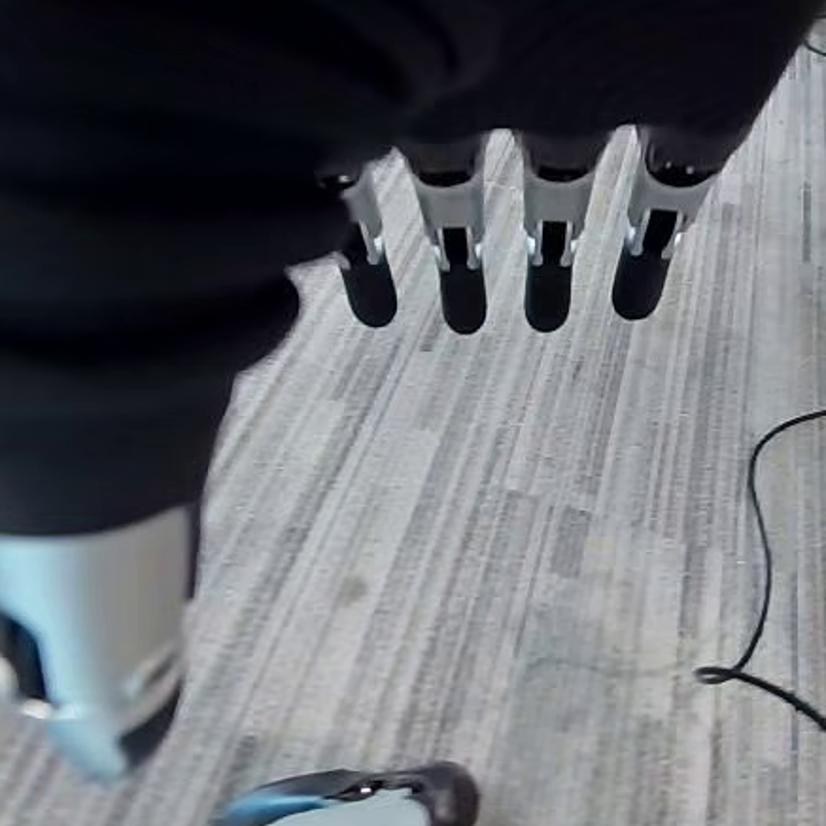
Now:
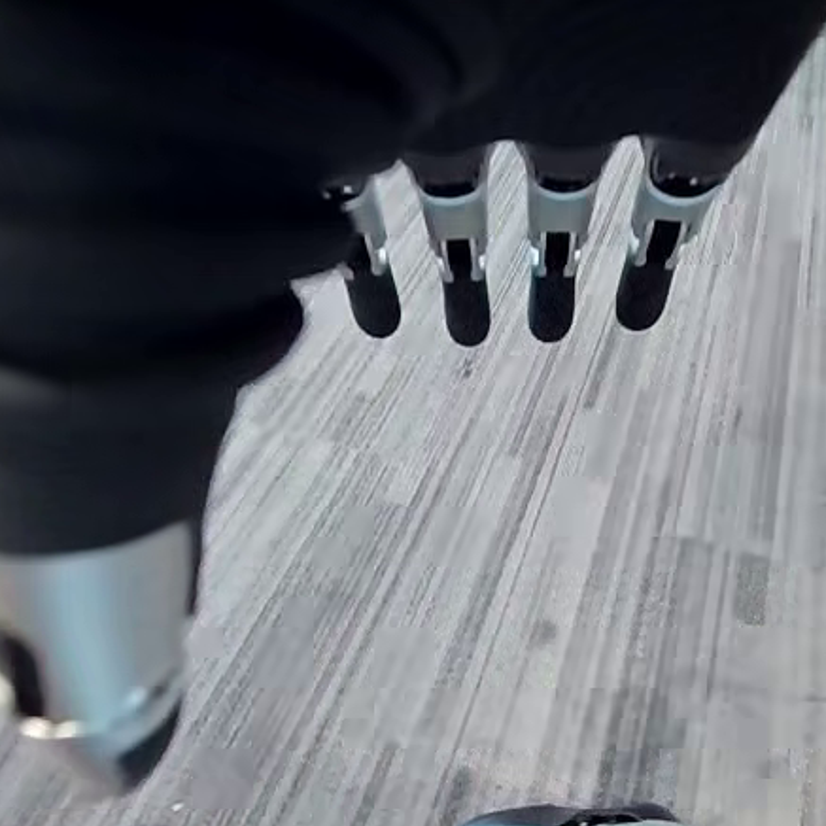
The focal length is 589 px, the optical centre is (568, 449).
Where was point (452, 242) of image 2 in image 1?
on the gripper
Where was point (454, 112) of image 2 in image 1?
on the gripper
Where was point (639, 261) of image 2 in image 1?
on the gripper
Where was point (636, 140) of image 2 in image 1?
on the gripper
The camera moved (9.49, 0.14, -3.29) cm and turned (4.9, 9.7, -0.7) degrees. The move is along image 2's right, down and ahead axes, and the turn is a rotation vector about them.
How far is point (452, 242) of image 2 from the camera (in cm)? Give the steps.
Match in image 1: it moves with the camera, so can't triangulate
Depth ≈ 15.1 cm
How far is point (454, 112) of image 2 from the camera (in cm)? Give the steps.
Match in image 1: it moves with the camera, so can't triangulate
Depth ≈ 8.9 cm
